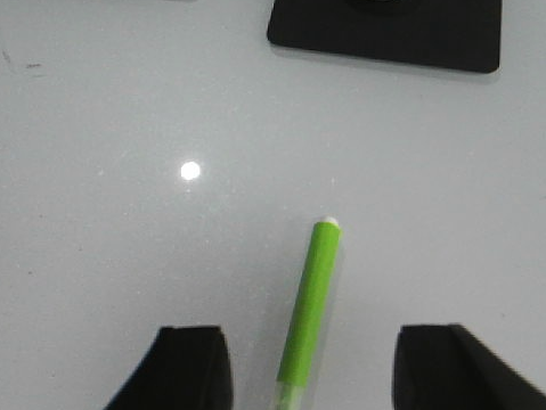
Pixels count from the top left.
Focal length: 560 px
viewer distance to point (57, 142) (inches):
14.6
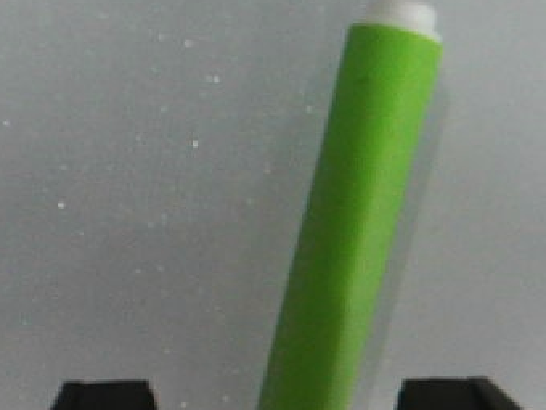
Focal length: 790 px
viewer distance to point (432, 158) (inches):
5.6
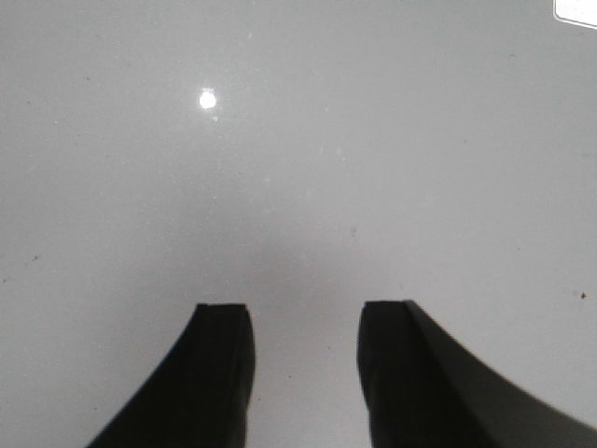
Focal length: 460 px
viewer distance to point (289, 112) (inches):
12.9
